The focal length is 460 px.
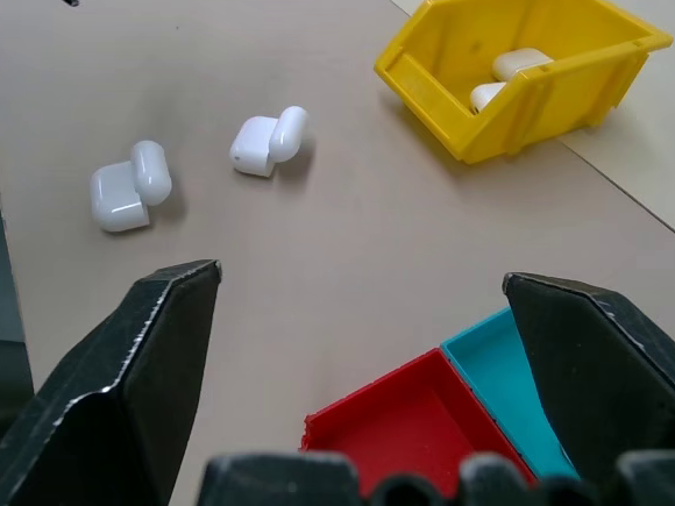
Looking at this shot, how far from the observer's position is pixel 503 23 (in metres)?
0.366

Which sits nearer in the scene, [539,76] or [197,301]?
[197,301]

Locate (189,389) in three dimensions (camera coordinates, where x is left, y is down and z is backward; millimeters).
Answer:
(25, 23, -76)

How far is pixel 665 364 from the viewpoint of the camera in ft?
0.199

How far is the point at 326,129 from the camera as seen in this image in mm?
345

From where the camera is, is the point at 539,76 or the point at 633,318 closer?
the point at 633,318

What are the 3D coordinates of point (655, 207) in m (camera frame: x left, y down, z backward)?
(-0.212, -0.030, -0.305)

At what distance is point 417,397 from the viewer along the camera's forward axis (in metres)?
0.220

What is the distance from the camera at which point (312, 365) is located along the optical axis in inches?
9.04

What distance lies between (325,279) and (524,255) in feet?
0.398

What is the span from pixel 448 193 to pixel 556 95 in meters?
0.096

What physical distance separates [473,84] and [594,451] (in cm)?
36.5

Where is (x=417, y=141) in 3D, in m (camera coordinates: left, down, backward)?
(-0.059, -0.083, -0.339)

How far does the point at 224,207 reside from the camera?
0.966 feet

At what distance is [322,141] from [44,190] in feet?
0.625

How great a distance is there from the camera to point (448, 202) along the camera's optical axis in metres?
0.302

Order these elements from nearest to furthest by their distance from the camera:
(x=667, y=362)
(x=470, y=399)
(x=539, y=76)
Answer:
(x=667, y=362), (x=470, y=399), (x=539, y=76)

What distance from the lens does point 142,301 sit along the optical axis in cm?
7.0

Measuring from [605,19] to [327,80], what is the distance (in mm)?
210

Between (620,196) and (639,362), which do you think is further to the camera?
(620,196)

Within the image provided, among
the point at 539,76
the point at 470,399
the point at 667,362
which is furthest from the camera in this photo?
the point at 539,76

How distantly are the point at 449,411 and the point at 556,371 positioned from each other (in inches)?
5.70

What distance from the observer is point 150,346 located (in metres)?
0.063
